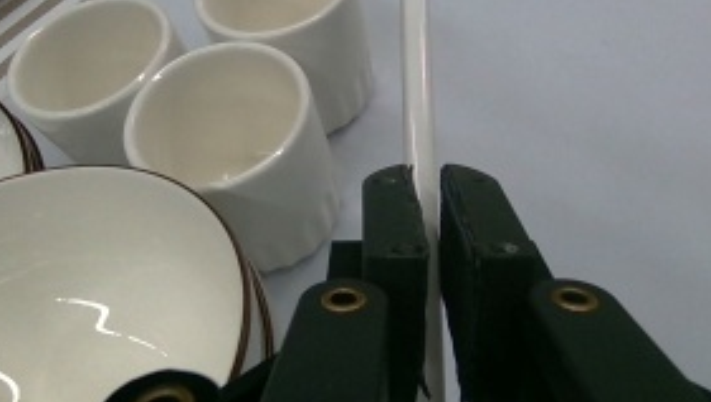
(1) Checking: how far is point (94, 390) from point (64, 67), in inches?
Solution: About 5.1 in, straight-line.
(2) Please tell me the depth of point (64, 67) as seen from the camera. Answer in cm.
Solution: Its depth is about 22.9 cm.
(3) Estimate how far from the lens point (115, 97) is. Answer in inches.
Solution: Approximately 7.5 in.
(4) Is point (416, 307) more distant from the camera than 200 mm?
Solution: nope
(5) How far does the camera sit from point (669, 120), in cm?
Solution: Somewhere near 23.2 cm.
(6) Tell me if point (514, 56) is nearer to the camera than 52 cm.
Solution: yep
